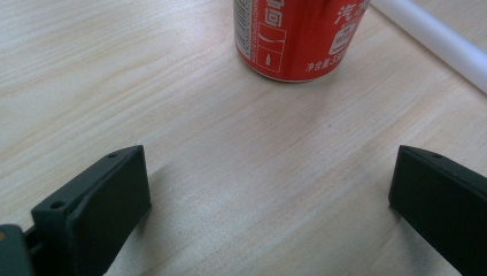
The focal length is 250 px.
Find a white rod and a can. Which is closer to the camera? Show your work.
White rod: at (458, 53), depth ~ 12.7 cm
Can: at (294, 33), depth ~ 9.8 cm
Comparison: 9.8 < 12.7
Closer to the camera: can
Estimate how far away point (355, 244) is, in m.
0.091
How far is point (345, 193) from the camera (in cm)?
10.0
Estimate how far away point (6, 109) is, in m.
0.117
